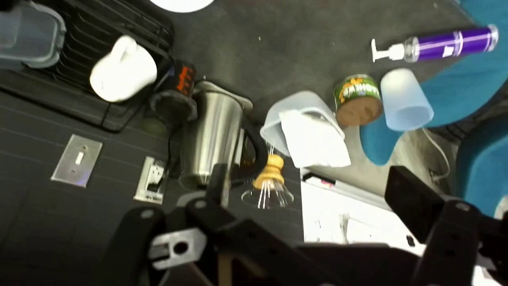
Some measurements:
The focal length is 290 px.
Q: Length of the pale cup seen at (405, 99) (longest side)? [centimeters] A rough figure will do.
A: I'd say 14cm.
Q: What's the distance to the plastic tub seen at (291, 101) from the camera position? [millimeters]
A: 734mm, roughly.
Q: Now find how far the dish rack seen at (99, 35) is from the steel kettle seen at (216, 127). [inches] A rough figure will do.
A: My estimate is 12in.
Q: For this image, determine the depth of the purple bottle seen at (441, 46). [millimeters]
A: Somewhere near 567mm.
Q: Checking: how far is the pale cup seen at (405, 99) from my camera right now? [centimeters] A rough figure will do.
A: About 62cm.
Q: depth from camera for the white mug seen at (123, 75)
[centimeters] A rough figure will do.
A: It's 58cm away.
